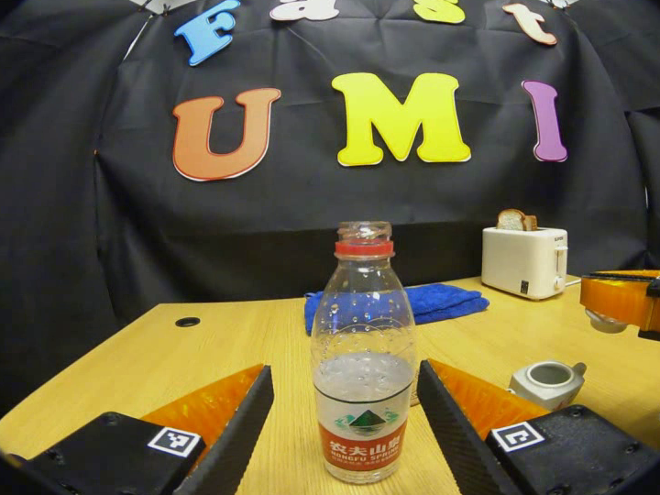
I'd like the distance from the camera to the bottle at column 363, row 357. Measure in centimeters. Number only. 12.5
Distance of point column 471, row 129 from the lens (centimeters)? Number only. 64.8
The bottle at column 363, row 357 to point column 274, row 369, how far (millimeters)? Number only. 259
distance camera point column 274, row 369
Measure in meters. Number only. 0.338
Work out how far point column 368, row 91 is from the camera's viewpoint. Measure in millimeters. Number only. 623
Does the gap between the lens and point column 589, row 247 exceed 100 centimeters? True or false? False
